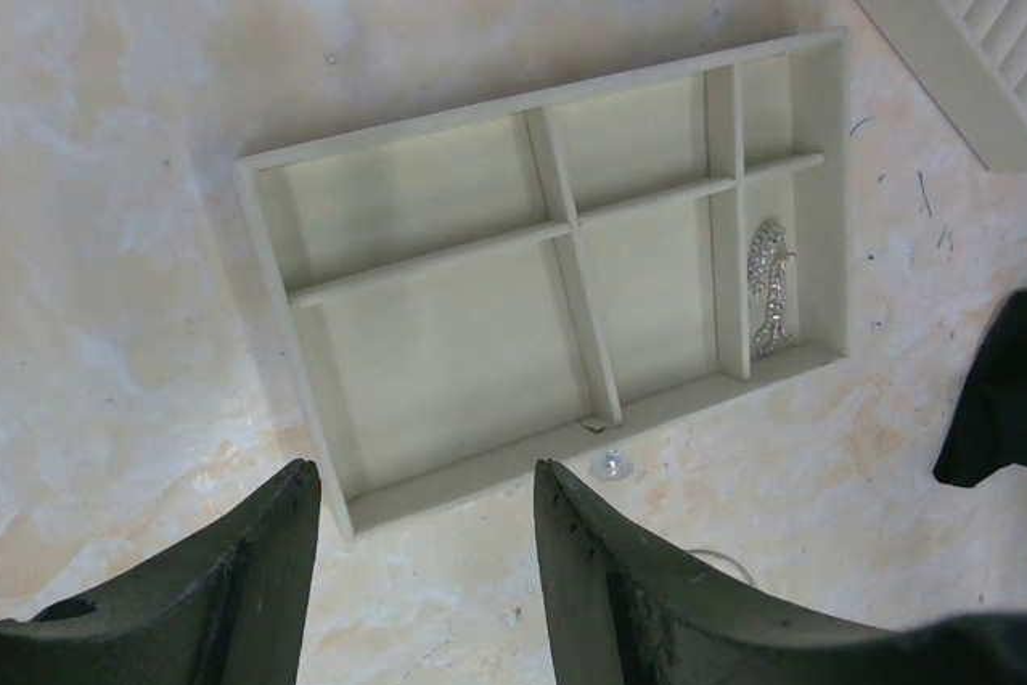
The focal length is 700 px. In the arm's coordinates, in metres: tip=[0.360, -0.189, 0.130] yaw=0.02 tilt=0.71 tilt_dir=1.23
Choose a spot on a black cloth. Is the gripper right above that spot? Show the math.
Black cloth: pixel (1026, 402)
Where the gripper would land: (335, 375)
Error right in the picture ~ 0.343 m
Error up in the picture ~ -0.032 m
Picture right, in the arm's axes = (cos(yaw), sin(yaw)) = (cos(0.02), sin(0.02)) = (1.000, 0.020)
Picture up, in the arm's axes = (-sin(yaw), cos(yaw)) = (-0.020, 1.000)
Move = error right * picture right + error up * picture up = 0.343 * (1.000, 0.020) + (-0.032) * (-0.020, 1.000) = (0.344, -0.025) m
Goal = tip + move = (0.360, -0.189) + (0.344, -0.025) = (0.704, -0.214) m
Distance to move = sqrt(0.344**2 + (-0.025)**2) = 0.345 m
Lined up (within 0.02 m)? 0.345 >= 0.02, so no
